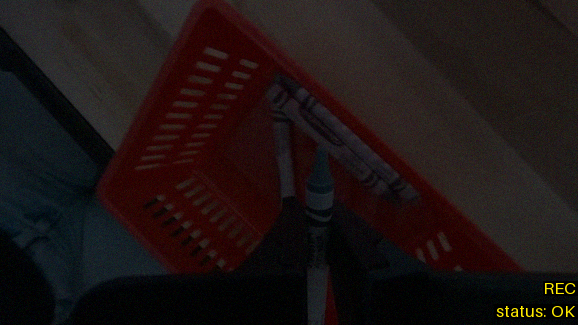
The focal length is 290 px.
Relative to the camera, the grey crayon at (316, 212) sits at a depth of 0.09 m.
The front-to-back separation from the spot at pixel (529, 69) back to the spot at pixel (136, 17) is 0.05 m.
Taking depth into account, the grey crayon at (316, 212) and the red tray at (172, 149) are 0.10 m apart.
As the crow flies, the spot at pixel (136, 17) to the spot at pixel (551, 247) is 0.26 m.
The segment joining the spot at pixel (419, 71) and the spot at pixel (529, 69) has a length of 0.04 m.
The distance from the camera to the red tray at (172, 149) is 0.15 m.
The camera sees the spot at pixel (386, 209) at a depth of 0.16 m.
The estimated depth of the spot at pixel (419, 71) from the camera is 0.14 m.
